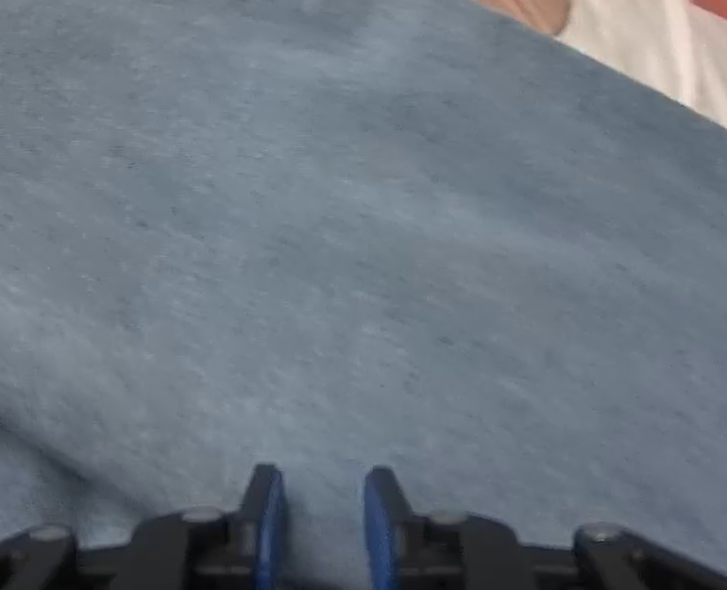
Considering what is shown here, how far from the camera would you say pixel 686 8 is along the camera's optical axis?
0.407m

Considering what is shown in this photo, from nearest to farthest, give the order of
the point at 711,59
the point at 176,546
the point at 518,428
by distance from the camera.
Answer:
1. the point at 176,546
2. the point at 518,428
3. the point at 711,59

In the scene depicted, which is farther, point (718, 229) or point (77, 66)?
point (718, 229)

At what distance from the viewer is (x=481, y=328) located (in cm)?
20.6

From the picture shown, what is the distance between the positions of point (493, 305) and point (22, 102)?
6.17 inches

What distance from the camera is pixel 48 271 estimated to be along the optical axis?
0.540ft

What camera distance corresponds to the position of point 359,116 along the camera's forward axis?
8.98 inches

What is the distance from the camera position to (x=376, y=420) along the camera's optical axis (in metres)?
0.179

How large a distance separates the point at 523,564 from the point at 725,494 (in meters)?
0.165

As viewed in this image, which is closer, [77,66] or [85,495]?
[85,495]

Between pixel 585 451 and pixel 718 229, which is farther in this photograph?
pixel 718 229

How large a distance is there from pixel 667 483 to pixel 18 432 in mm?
190

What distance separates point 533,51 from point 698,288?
0.119 metres

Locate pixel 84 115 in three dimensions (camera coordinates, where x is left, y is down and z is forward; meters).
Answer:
(0.083, -0.054, 0.191)

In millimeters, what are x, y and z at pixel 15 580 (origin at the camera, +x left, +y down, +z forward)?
(42, 35, 72)

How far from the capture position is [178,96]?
8.15 inches

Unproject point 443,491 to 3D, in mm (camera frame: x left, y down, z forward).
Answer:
(-21, 51, 176)

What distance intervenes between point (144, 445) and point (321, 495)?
4.4cm

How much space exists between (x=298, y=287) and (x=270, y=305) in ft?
0.034

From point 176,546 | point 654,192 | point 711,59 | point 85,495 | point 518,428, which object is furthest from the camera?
point 711,59

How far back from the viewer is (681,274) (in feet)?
0.826

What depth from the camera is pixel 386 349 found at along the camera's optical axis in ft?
0.627

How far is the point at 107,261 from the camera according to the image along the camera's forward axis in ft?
0.569
